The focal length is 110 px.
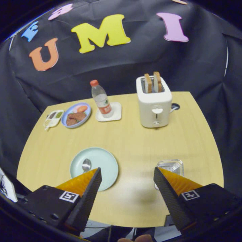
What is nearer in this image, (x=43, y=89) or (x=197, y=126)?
(x=197, y=126)

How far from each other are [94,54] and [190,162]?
846 mm

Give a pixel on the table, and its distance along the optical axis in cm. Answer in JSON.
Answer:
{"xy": [128, 134], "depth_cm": 47.2}

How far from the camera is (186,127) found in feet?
1.399

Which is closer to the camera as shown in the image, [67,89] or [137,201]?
[137,201]

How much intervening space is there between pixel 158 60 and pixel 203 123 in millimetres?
520

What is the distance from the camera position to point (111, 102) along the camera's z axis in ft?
2.203

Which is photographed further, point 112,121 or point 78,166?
point 112,121

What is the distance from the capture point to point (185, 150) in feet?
1.164

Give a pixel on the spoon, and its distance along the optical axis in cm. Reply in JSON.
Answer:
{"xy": [86, 165], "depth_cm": 38.3}

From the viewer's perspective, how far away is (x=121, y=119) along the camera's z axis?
54.6cm

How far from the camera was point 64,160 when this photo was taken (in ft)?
1.381

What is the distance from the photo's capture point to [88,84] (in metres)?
0.742

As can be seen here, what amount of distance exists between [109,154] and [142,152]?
0.126 meters

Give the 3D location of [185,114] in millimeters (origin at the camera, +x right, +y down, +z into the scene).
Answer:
(325, -38, 477)

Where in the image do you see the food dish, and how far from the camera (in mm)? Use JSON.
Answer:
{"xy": [75, 115], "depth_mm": 589}

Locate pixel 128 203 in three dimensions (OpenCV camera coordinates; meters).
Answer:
(0.017, 0.315, 0.257)

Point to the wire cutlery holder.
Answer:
(170, 166)

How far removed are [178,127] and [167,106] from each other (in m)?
0.149

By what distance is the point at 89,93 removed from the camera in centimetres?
80.9

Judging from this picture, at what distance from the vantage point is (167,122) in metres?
0.445
